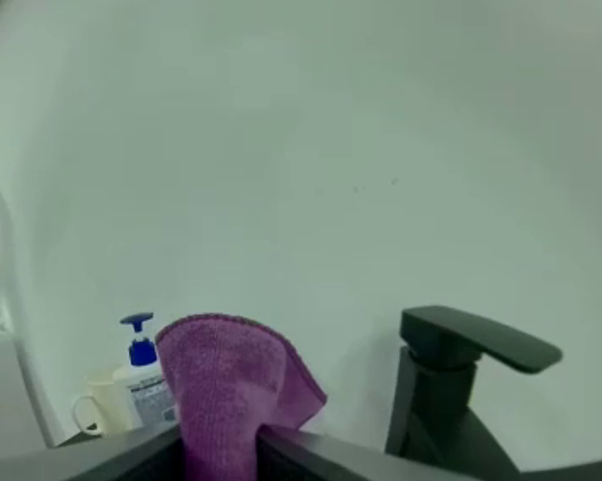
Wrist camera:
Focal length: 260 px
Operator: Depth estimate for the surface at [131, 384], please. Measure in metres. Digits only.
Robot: 0.196
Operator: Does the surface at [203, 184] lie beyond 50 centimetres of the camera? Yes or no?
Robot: no
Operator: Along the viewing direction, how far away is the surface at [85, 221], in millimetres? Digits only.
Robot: 307
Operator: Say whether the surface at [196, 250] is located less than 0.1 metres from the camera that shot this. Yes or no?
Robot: no
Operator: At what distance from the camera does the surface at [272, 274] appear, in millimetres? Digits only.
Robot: 245
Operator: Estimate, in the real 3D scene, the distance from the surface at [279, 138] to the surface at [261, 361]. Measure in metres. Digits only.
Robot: 0.207
